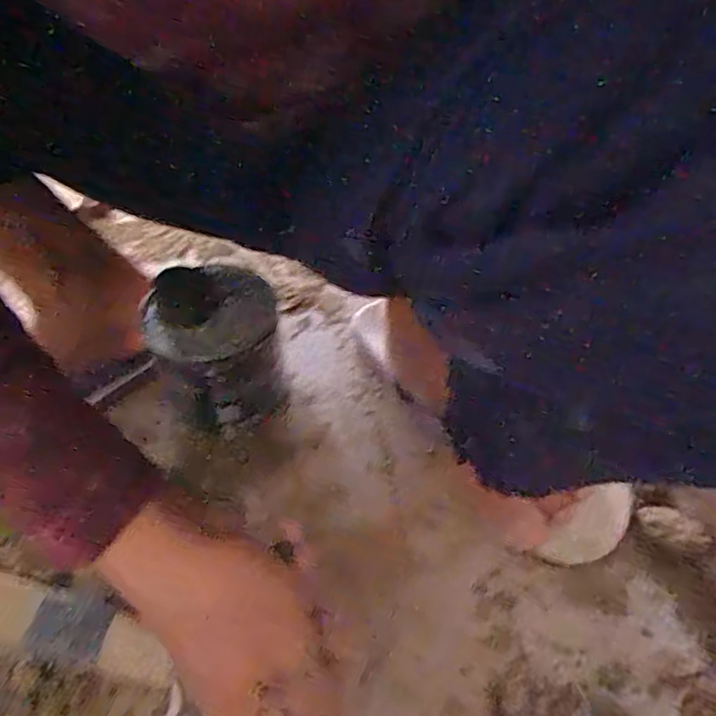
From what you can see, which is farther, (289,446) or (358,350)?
(358,350)

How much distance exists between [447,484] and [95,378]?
0.277 meters

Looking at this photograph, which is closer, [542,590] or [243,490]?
[542,590]

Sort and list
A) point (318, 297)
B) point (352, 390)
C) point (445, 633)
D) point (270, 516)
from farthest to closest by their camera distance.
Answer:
point (318, 297), point (352, 390), point (270, 516), point (445, 633)

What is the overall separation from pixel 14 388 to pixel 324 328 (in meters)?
0.255

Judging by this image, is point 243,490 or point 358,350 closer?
point 243,490

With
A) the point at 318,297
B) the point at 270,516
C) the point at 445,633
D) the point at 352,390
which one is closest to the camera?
the point at 445,633

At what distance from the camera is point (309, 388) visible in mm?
483

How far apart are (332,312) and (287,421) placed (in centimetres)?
12.3

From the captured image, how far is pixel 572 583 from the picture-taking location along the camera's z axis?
0.379 m

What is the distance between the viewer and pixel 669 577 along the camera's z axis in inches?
14.91

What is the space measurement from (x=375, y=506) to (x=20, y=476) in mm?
257

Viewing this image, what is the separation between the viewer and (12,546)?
38.1 cm

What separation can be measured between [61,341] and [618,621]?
0.406 m

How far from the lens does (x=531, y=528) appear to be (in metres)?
0.397

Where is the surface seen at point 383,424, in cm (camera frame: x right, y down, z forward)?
(1.7, 5.0, 45.9)

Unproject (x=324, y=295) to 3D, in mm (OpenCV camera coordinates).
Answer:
(-32, -57, 551)

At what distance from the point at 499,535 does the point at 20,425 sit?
13.29 inches

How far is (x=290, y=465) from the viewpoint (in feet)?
1.435

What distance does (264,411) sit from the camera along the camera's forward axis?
0.451 metres

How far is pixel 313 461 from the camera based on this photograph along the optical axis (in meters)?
0.439

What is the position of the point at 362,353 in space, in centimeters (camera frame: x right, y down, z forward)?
(0.1, -0.3, 50.2)

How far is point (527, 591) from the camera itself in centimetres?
37.7
